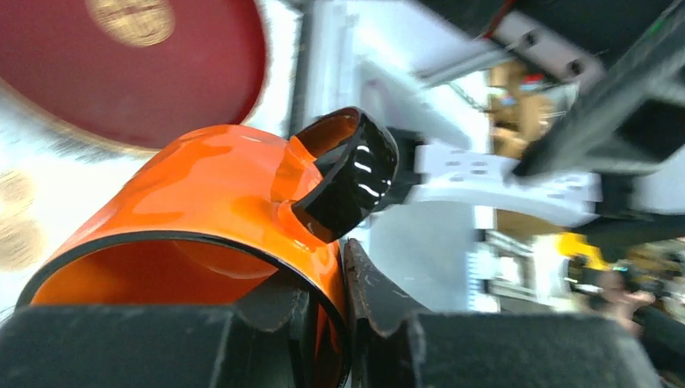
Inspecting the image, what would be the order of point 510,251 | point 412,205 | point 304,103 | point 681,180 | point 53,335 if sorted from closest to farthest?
point 53,335, point 681,180, point 304,103, point 412,205, point 510,251

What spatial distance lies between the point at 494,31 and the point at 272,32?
410mm

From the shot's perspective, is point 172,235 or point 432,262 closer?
point 172,235

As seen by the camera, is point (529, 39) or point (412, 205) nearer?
point (529, 39)

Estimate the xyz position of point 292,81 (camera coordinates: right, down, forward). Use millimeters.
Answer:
(-68, -154, 514)

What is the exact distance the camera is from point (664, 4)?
126 millimetres

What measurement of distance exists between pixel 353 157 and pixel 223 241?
0.037m

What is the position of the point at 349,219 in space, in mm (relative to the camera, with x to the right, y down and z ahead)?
(2, 7, 100)

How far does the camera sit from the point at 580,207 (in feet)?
1.295

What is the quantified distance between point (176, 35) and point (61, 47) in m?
0.111

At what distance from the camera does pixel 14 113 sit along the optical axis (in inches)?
11.45

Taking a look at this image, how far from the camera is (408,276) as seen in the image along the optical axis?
24.67 inches

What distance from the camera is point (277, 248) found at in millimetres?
87

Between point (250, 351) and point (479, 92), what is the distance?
1.000m

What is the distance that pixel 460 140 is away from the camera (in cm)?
85.0

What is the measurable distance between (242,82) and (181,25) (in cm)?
8.6

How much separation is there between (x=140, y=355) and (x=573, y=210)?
446 mm

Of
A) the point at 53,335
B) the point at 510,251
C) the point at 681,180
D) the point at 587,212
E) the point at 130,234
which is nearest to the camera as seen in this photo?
the point at 53,335

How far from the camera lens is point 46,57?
0.309 metres

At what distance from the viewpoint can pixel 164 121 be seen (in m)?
0.374

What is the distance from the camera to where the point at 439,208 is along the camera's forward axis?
2.414ft

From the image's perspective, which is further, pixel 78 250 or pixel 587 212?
pixel 587 212

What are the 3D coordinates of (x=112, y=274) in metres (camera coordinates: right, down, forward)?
(-0.076, 0.027, 0.123)
